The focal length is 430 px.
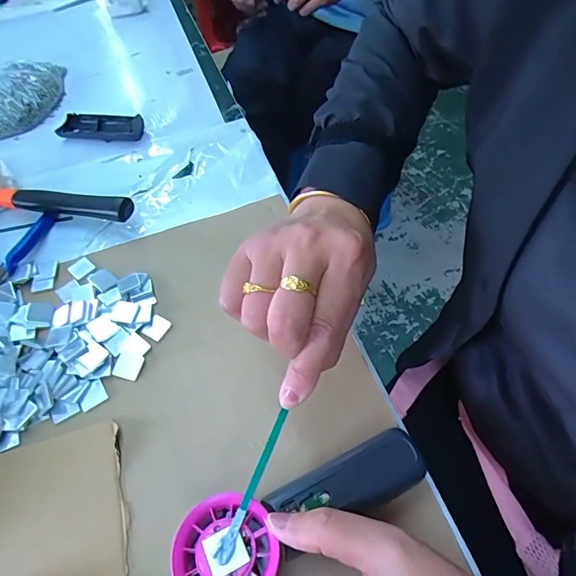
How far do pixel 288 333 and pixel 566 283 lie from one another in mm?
129

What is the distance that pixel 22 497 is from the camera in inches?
11.68

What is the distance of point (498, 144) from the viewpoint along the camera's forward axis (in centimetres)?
22.8

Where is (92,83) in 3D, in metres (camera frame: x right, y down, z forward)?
(-0.284, -0.297, 0.625)

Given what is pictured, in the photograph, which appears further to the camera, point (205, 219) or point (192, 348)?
point (205, 219)

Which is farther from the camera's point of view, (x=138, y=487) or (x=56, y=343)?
(x=56, y=343)

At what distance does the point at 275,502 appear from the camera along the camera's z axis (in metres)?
0.256

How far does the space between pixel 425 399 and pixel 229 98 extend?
444 millimetres

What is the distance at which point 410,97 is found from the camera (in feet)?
1.123

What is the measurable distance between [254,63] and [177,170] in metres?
0.372

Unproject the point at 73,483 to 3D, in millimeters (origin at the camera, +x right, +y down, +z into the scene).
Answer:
(-150, 137, 301)

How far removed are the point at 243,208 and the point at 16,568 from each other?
33.6cm

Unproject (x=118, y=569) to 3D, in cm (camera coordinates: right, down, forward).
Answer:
(-10.6, 17.7, 27.1)

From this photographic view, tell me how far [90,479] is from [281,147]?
0.716m

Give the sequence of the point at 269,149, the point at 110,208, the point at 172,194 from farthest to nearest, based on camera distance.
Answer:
the point at 269,149
the point at 172,194
the point at 110,208

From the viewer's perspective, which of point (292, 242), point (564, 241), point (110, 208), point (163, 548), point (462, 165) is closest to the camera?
point (564, 241)

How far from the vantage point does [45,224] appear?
0.444 meters

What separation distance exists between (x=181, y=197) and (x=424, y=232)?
3.366ft

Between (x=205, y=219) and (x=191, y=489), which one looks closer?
(x=191, y=489)

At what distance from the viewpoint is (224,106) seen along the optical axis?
559mm

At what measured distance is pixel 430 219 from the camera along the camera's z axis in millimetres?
1363

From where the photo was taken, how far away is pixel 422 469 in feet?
0.893

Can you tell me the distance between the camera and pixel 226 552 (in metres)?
0.229
